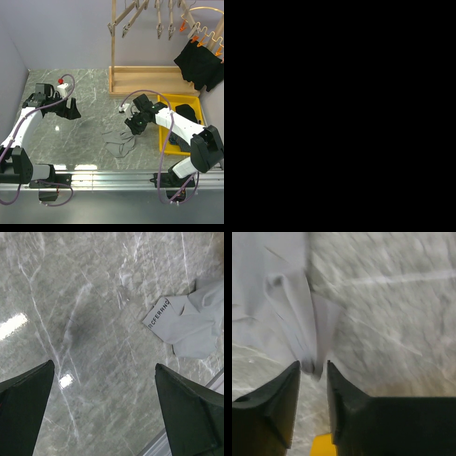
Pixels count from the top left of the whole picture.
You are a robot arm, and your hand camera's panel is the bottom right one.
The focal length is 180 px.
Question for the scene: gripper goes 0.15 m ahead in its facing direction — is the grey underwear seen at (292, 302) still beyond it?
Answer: No
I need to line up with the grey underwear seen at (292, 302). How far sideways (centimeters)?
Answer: Left: 2.2 cm
